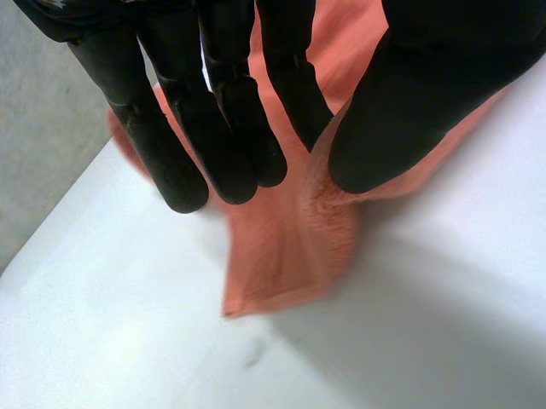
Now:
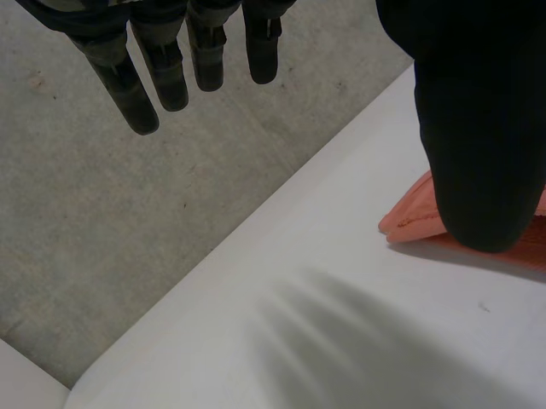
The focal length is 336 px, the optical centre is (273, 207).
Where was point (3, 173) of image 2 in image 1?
out of view
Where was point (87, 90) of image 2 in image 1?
out of view
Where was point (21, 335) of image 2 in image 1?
out of view
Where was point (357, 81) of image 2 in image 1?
out of view
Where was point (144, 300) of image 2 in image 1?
[48, 196]
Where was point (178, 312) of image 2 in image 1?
[89, 198]
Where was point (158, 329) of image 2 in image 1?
[71, 217]
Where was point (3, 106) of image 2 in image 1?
out of view
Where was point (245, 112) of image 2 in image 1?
out of view
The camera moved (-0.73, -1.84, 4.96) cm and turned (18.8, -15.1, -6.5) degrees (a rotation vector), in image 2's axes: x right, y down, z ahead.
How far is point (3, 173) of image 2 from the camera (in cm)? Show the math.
Same point in image 1: out of view, so can't triangulate
Depth by eye ≈ 52.9 cm
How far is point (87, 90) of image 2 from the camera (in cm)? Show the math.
Same point in image 1: out of view, so can't triangulate
Depth by eye ≈ 56.2 cm
